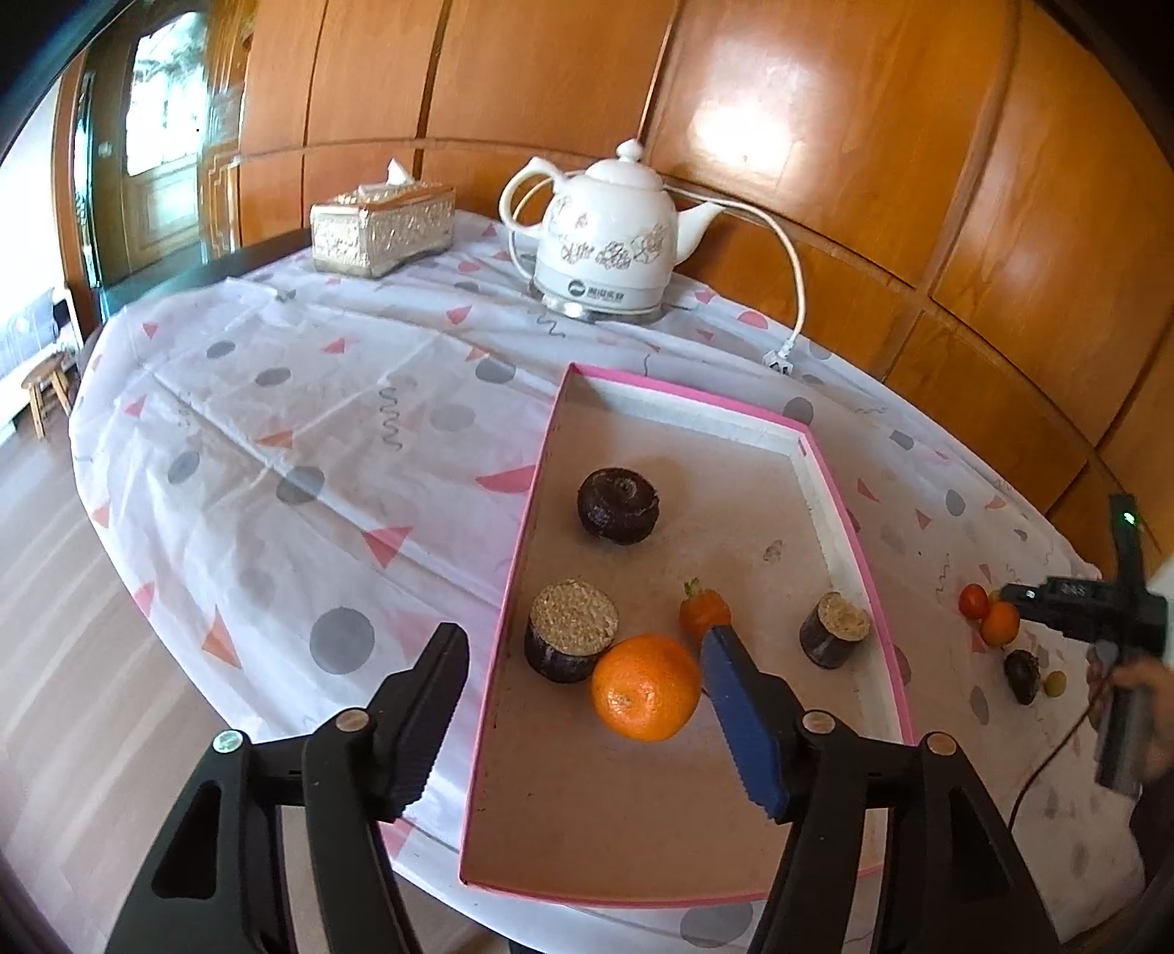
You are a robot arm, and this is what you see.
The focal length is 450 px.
Prompt: If one arm comes in from the left edge of the photo and another from the right, which arm is nearer to the tissue box at pixel x=368, y=230, right or left?
Response: Left.

Prompt: In normalised coordinates running from -1 at the right edge to +1 at the left edge, is the tissue box at pixel x=368, y=230's horizontal coordinate positive or negative?
Response: Positive.

Prompt: If paint floods the photo upward from the bottom, does the white kettle stay clear of it longer than the dark round fruit at pixel x=617, y=501?
Response: Yes.

Prompt: In image coordinates where y increases downward, which object has the bigger y value: the white kettle or the dark round fruit at pixel x=617, y=501?
Response: The dark round fruit.

